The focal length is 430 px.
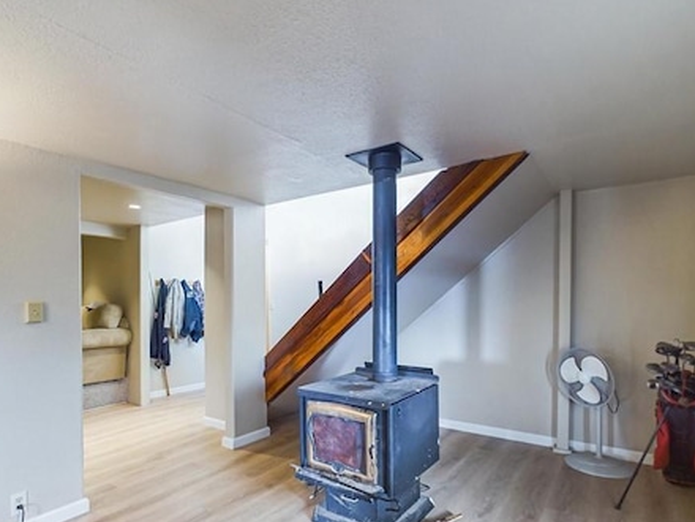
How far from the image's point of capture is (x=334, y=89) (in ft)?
5.90

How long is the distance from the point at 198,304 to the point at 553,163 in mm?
4579

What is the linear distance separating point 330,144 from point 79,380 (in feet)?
6.69

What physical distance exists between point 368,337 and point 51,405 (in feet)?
7.89

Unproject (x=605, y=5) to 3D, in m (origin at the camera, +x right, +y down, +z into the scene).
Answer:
(0.75, -0.73, 1.33)

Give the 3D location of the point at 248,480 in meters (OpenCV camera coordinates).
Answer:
(-0.69, 1.53, 2.82)

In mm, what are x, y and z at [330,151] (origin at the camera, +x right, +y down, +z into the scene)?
(-105, -626, 2520)

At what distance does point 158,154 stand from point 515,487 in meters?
3.09

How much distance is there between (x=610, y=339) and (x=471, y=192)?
5.76ft

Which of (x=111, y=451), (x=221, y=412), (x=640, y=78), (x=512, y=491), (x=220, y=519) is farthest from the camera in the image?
(x=221, y=412)

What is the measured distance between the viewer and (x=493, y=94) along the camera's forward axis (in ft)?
6.17

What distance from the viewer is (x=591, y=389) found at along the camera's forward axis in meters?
3.06

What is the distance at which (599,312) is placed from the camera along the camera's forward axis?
348cm

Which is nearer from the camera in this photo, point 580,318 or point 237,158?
point 237,158

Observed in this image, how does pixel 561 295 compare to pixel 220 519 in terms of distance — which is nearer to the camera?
pixel 220 519

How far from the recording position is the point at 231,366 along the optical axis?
349 centimetres

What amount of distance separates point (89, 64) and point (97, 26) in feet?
0.84

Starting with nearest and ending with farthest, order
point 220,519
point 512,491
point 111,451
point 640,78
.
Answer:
point 640,78
point 220,519
point 512,491
point 111,451

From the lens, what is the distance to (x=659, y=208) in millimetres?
3332

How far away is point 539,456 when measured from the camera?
334 cm

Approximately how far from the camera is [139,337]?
192 inches

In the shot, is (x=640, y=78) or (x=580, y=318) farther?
(x=580, y=318)

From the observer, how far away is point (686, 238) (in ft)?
10.5
